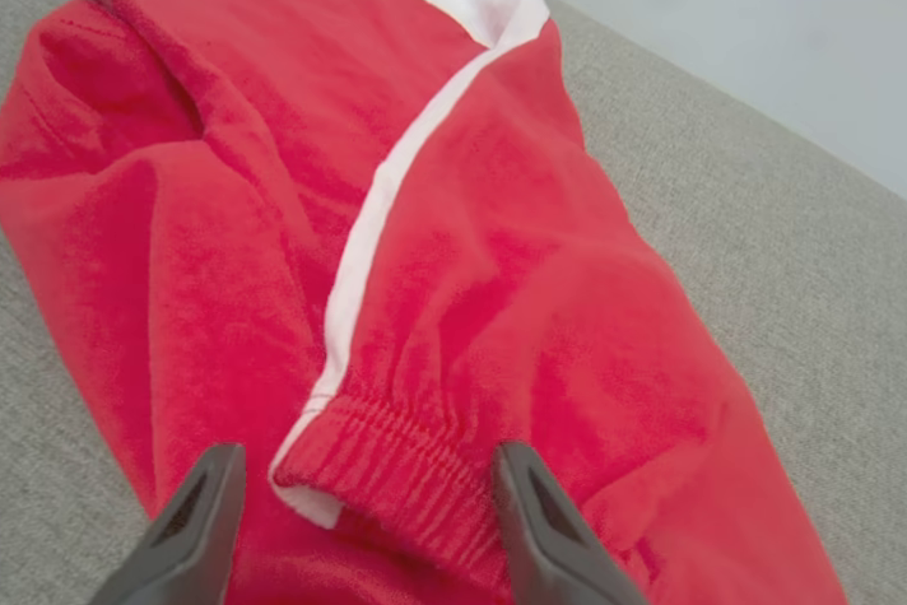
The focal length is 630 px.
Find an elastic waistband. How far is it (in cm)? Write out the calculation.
Location: (401, 479)
Endpoints: (392, 536), (444, 435)
Size in the image = √((444 − 392)² + (536 − 435)²) = 114 px
Physical size ≈ 2.1 cm
Depth = focal length × physical size ÷ size in the image = 630 × 2.1 ÷ 114 = 11.6 cm
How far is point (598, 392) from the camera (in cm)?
12.7
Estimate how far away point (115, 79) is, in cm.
15.3
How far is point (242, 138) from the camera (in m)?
0.143
